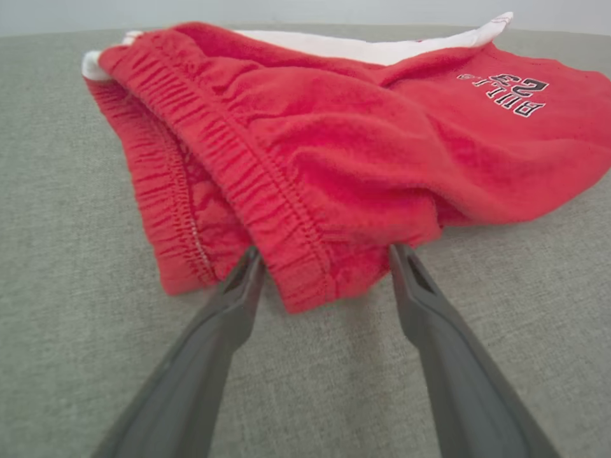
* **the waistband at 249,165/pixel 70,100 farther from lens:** pixel 70,100
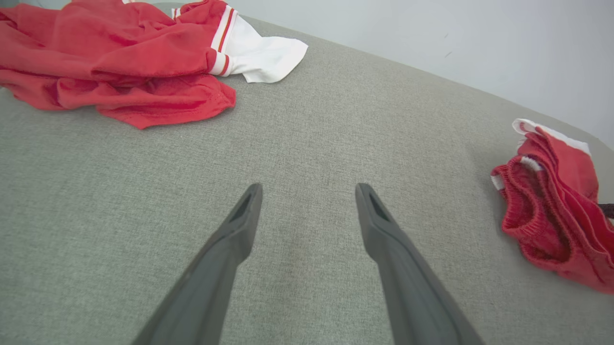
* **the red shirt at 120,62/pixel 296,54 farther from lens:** pixel 296,54
